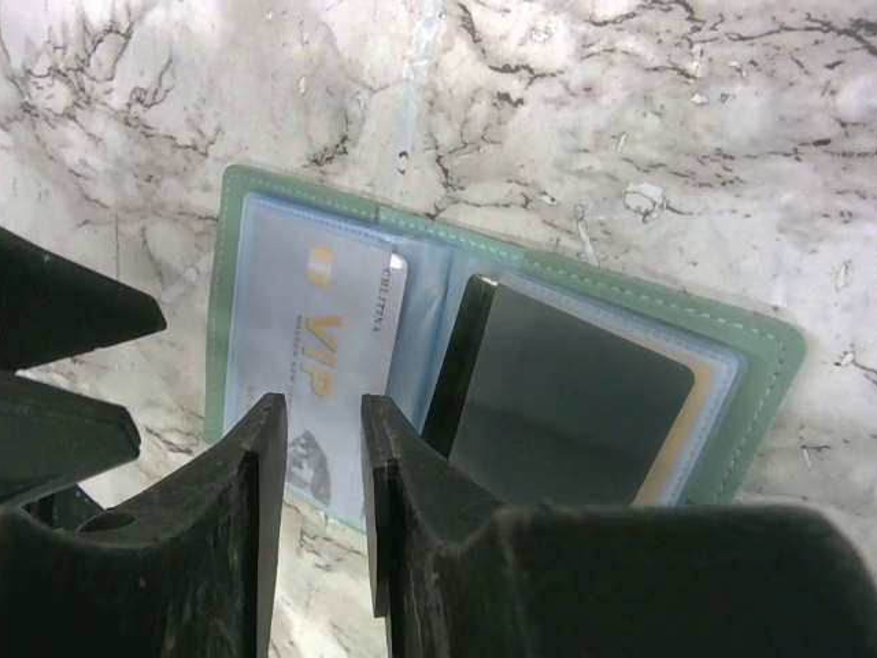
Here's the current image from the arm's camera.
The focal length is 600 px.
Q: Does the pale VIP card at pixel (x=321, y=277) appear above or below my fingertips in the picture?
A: Above.
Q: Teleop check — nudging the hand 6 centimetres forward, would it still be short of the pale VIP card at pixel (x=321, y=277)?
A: Nope.
